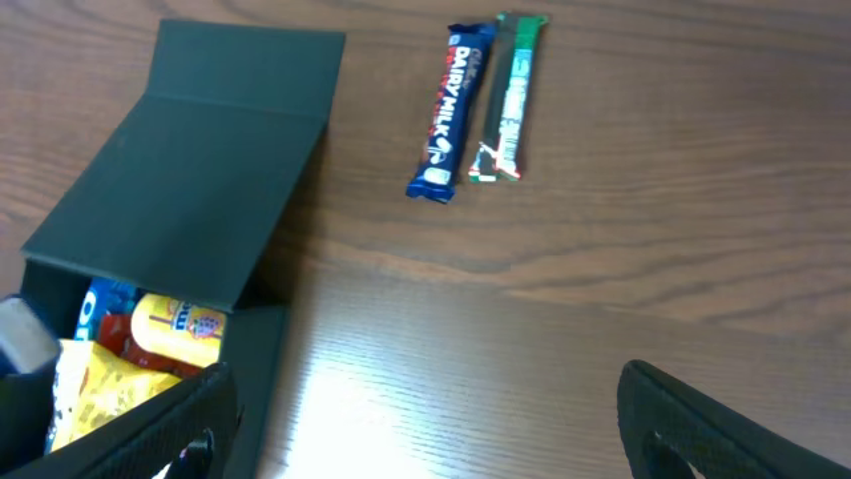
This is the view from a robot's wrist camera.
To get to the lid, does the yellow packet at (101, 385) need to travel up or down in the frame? up
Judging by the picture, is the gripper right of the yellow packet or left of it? right
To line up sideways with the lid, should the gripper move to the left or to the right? left
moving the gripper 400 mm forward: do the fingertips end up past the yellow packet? yes
